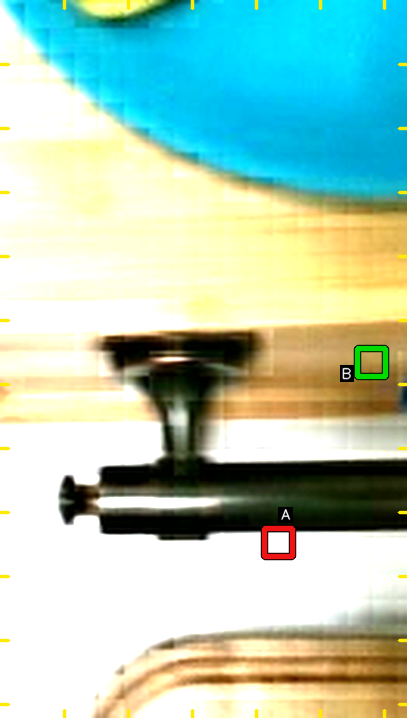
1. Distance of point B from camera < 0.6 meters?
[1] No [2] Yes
2
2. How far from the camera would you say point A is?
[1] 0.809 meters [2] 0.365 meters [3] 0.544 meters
2
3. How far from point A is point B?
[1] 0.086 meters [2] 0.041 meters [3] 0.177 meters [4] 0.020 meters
1
